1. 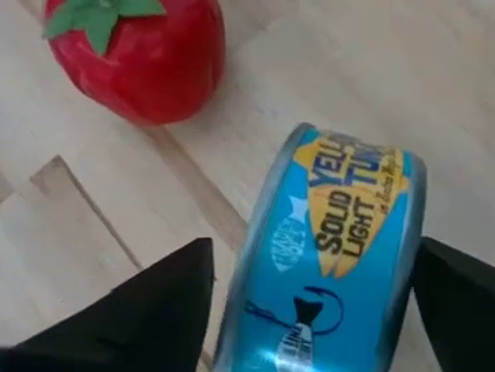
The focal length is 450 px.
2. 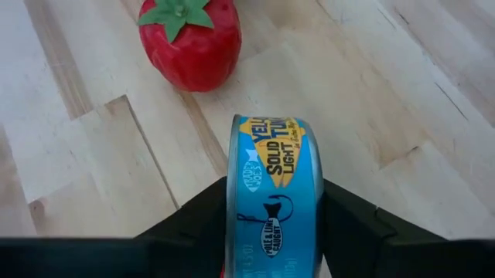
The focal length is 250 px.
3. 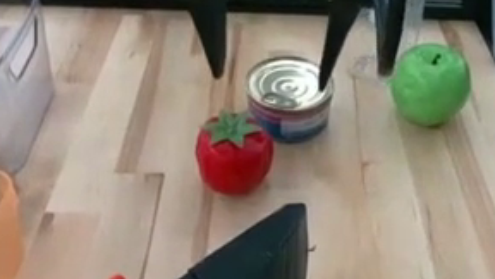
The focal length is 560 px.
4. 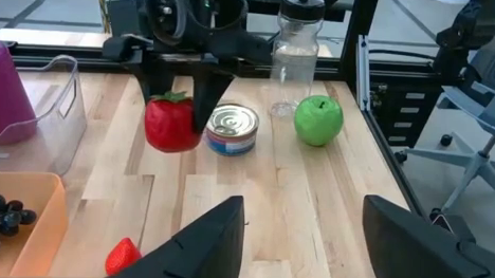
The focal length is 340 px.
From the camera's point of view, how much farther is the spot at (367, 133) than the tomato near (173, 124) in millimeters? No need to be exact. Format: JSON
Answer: {"answer_mm": 251}
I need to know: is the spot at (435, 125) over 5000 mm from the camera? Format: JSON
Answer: {"answer": false}
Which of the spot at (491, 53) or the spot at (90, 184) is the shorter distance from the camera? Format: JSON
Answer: {"answer": "spot at (90, 184)"}
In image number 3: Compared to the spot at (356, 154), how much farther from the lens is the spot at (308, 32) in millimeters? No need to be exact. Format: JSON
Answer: {"answer_mm": 161}
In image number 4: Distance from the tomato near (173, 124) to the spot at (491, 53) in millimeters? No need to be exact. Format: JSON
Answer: {"answer_mm": 1405}
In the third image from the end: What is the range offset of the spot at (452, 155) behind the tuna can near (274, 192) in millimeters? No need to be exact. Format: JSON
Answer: {"answer_mm": 88}
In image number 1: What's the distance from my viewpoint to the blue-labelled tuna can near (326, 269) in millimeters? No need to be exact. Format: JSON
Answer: {"answer_mm": 86}
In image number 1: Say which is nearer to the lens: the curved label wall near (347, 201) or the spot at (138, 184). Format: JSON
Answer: {"answer": "curved label wall near (347, 201)"}
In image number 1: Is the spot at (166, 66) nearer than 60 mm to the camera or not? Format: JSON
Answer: {"answer": false}
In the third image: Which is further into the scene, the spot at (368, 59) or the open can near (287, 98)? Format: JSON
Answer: {"answer": "spot at (368, 59)"}
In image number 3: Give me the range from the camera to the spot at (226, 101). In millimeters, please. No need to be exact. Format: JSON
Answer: {"answer_mm": 589}
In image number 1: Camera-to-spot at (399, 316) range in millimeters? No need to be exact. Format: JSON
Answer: {"answer_mm": 85}
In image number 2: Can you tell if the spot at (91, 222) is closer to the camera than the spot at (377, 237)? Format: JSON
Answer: {"answer": false}
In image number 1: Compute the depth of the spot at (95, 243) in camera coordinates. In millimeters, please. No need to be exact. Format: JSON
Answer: {"answer_mm": 189}
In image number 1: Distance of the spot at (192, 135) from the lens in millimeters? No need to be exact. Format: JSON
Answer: {"answer_mm": 193}
